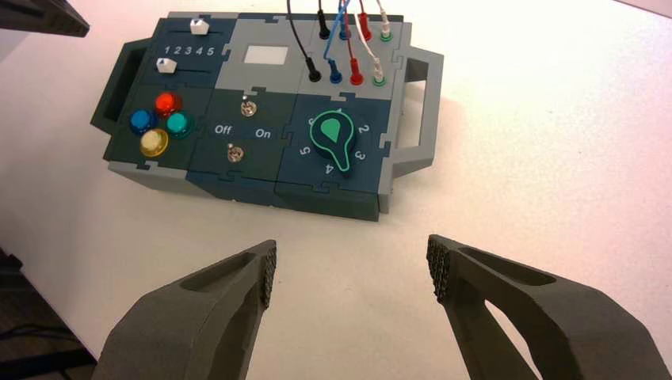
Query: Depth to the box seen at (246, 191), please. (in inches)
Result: 13.4 inches.
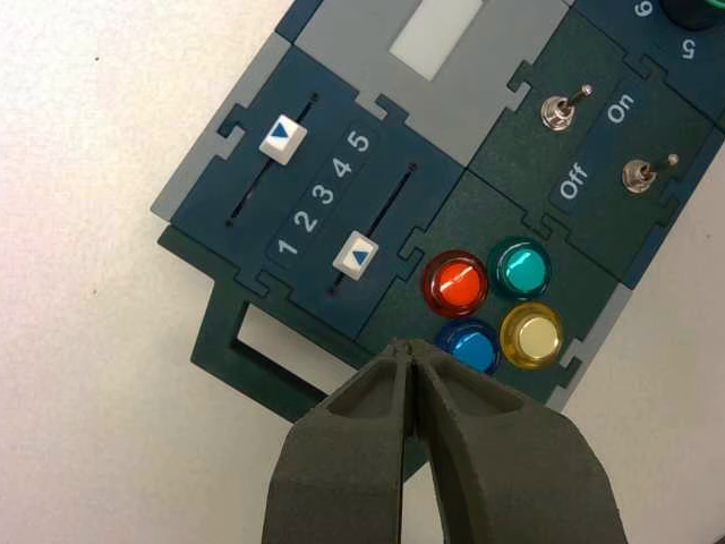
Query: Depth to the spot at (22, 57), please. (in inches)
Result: 9.1 inches.
